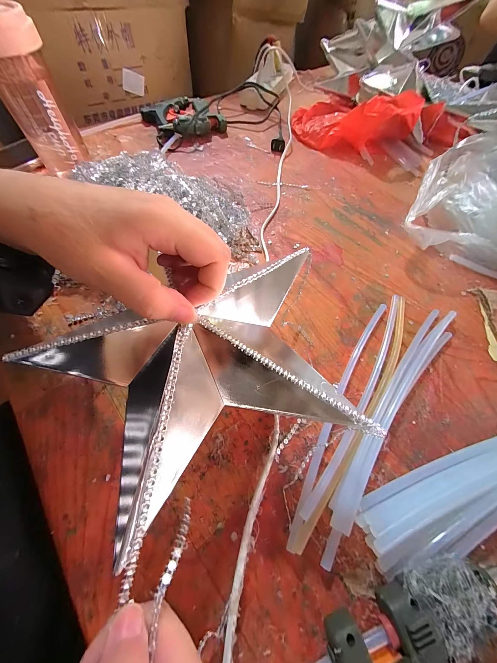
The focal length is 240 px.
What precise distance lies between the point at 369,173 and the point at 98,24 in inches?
55.90

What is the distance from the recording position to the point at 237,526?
18.5cm

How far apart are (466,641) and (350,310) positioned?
25.5 centimetres

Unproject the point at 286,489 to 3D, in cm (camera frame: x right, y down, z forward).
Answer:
(3.1, 13.0, 19.6)

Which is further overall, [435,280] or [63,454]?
[435,280]

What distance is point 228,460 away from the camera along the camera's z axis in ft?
0.682

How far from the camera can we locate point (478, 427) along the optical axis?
228mm

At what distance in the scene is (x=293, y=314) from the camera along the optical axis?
0.288m

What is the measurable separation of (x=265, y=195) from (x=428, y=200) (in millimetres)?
240

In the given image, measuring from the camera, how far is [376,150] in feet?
1.692

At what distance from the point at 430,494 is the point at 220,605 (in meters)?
0.173

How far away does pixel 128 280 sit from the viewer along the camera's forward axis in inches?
5.11

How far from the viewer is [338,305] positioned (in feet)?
0.967

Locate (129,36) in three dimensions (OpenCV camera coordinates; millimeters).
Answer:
(-536, -1323, 1071)

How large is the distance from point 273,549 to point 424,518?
0.114 metres

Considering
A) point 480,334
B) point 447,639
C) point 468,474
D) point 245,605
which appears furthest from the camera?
point 480,334

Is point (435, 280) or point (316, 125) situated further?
point (316, 125)

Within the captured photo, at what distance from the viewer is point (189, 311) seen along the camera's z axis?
151 millimetres

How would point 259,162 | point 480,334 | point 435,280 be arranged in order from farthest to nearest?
point 259,162, point 435,280, point 480,334

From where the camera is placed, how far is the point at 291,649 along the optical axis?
15.4cm

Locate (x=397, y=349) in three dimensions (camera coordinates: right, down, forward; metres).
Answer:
(0.165, 0.020, 0.265)

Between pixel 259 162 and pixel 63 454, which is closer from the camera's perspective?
pixel 63 454

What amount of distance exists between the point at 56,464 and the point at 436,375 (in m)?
0.371
